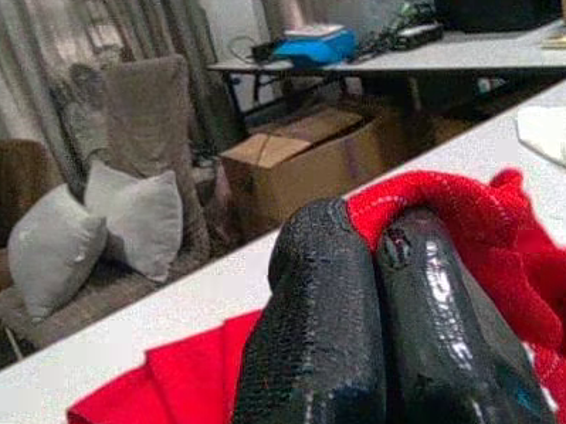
- Estimate the distance from the camera to the spot at x=97, y=216. In m, please. Tell me briefly.
- The depth is 1.25 metres.
- Find the distance between the spot at x=97, y=284 and the camera. In m, please. Tell me briefly.
- 1.26 metres or so.
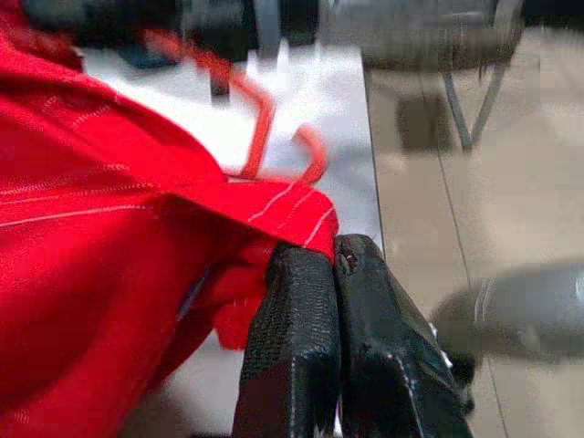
- Estimate the distance from the camera to the spot at x=173, y=388. In m, please. Tell me briefly.
- The depth is 0.21 metres.
- Find the distance between the spot at x=250, y=338 and the camera. In m, please. Tell me briefly.
- 0.06 metres or so.
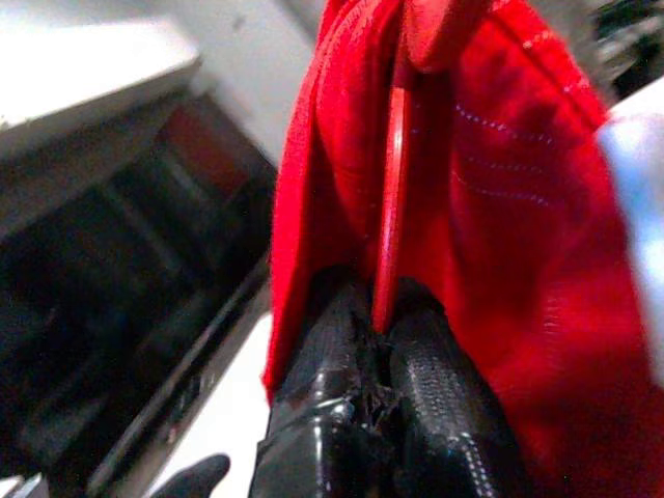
- Estimate the distance from the camera to the spot at x=319, y=83. In m, please. Tell me briefly.
- The depth is 0.09 metres.
- Find the distance between the spot at x=460, y=194 and the camera. In m, please. Tell me briefly.
- 0.11 metres or so.
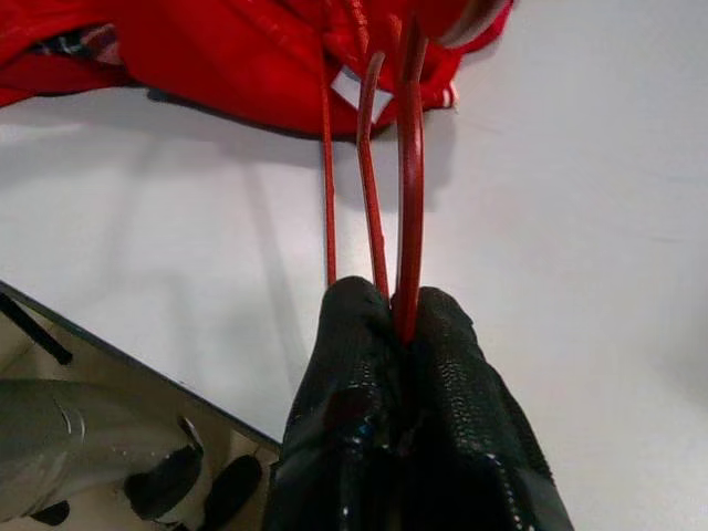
- Estimate the distance from the camera to the spot at x=54, y=472. In m, please. Tell me briefly.
- The depth is 0.39 metres.
- Find the distance between the spot at x=470, y=135 and the camera. In m, please. Tell me briefly.
- 0.26 metres or so.
